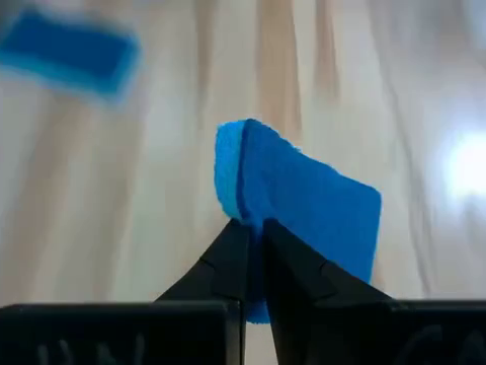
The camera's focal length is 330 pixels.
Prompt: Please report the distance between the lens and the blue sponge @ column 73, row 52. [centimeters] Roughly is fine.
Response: around 27 centimeters

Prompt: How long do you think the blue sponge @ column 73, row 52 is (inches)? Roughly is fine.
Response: around 4 inches

